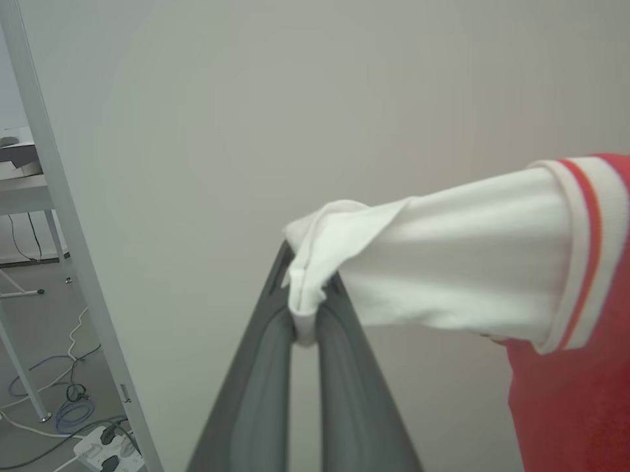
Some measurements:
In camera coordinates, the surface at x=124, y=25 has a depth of 279 mm.
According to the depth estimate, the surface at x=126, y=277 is 376 mm from the camera.
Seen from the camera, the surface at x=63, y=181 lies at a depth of 329 mm.
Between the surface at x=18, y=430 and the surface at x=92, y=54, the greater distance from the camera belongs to the surface at x=18, y=430.
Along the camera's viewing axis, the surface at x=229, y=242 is 359 mm out.
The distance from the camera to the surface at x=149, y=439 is 466 mm.
